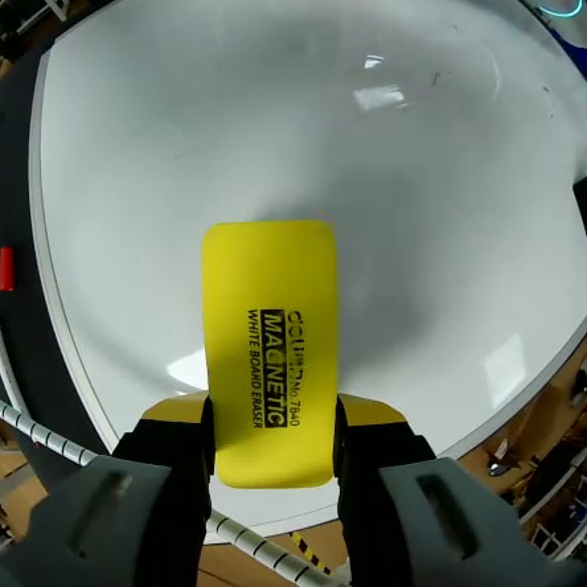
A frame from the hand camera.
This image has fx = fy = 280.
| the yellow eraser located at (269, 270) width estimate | 0.044 m |
